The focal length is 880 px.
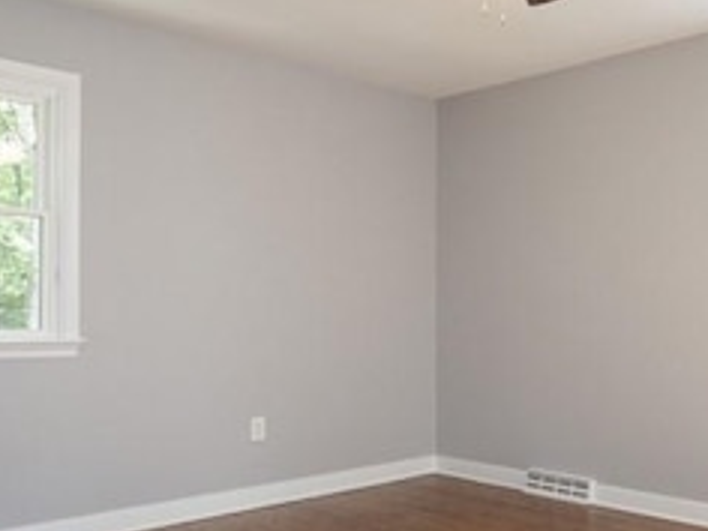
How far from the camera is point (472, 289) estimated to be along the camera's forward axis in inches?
223

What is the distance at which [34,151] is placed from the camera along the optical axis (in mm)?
4523

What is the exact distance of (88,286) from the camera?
4.58 meters

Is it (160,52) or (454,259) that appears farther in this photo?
(454,259)

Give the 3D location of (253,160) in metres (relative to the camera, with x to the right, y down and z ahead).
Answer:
(-0.52, -0.58, 5.15)

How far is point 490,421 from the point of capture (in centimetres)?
551

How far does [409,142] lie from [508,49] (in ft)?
4.03

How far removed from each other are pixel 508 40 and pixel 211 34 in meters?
1.55

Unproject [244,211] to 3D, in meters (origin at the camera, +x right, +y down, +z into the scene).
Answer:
(-0.56, -0.30, 5.11)

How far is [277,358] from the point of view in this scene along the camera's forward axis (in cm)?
523

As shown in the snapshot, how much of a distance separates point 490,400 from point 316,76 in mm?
2250

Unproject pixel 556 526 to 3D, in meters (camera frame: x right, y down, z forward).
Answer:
(1.05, 1.34, 4.39)

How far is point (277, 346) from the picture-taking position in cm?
523

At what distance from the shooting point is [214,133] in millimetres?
5010

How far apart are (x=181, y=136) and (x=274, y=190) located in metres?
0.61

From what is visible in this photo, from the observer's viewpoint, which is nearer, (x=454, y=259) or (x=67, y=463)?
(x=67, y=463)

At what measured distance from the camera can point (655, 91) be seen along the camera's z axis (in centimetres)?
457

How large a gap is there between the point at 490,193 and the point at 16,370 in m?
2.81

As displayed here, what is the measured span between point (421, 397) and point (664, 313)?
1.92m

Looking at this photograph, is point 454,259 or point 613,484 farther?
point 454,259

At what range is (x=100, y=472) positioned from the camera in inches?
181
